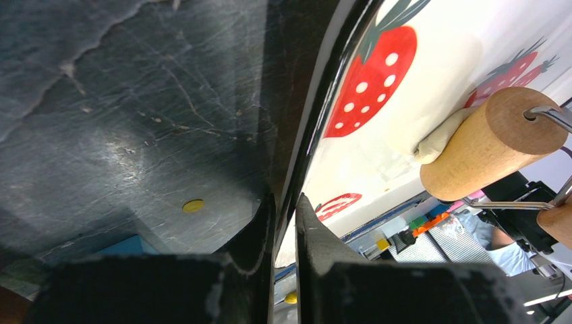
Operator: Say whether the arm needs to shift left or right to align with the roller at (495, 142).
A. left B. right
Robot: B
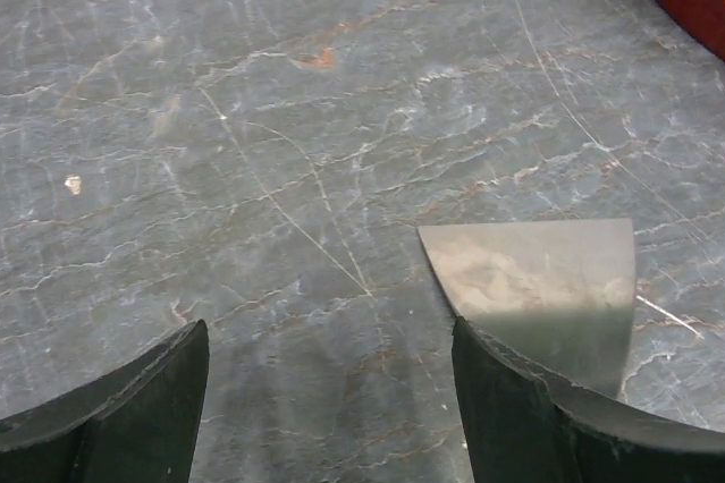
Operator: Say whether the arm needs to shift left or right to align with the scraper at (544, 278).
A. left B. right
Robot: B
